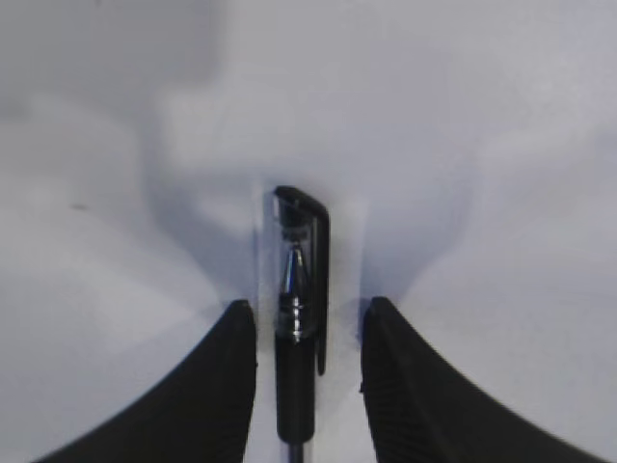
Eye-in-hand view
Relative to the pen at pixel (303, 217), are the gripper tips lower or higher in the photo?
lower
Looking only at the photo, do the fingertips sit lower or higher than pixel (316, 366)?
higher
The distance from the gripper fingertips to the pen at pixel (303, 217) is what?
2.7cm
